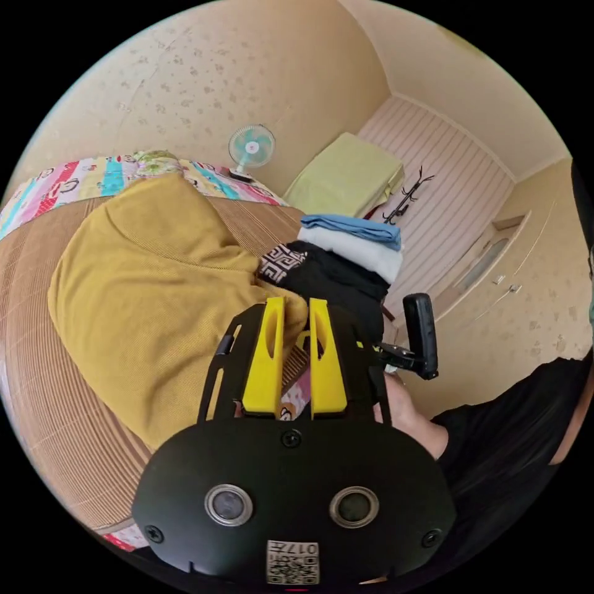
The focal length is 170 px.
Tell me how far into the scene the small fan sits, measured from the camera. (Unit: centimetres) 106 centimeters.
